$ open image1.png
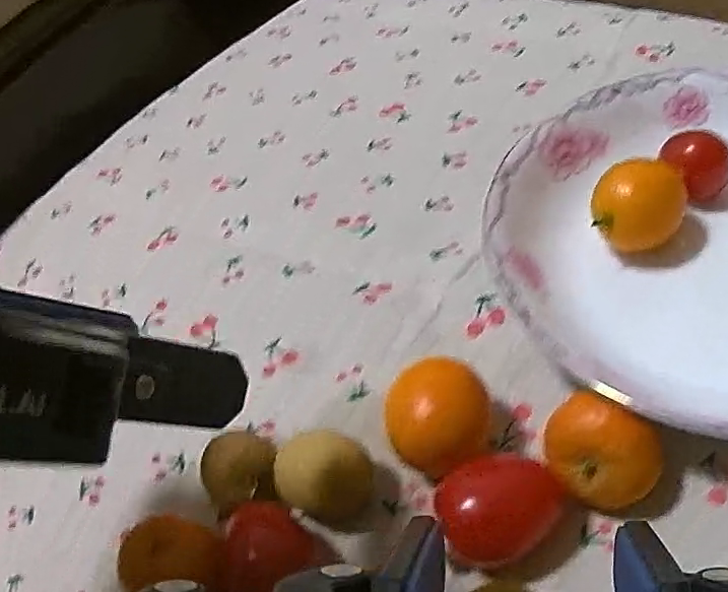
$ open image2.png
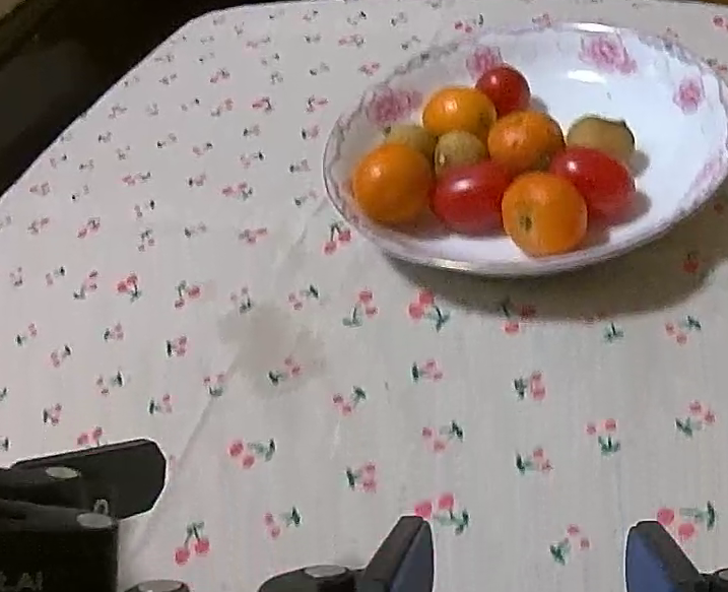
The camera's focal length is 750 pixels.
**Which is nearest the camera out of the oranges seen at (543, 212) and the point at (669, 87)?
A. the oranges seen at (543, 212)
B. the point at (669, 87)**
A. the oranges seen at (543, 212)

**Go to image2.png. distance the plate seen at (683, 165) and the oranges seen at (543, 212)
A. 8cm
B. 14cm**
A. 8cm

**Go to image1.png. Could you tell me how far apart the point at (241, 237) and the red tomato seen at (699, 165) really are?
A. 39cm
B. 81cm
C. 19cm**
C. 19cm

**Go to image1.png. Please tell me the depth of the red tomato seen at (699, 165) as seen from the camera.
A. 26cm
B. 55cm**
A. 26cm

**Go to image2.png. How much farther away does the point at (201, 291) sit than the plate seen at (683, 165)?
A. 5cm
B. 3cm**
A. 5cm

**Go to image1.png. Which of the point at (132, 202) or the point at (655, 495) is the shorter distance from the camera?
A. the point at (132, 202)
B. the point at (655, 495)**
B. the point at (655, 495)

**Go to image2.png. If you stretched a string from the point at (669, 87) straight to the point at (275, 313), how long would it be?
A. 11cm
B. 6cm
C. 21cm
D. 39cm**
C. 21cm

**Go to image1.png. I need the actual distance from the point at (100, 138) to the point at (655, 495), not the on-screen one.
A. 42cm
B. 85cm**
A. 42cm

